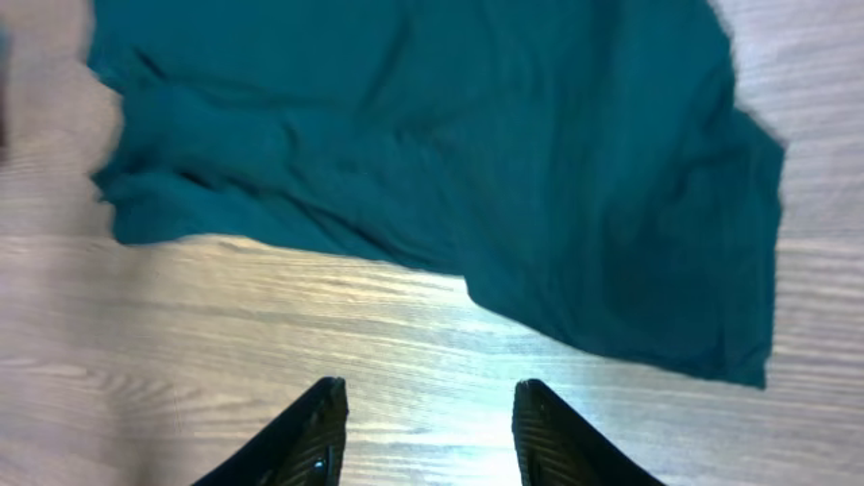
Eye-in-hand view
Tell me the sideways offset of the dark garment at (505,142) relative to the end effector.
5.5 centimetres right

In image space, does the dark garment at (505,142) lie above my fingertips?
yes

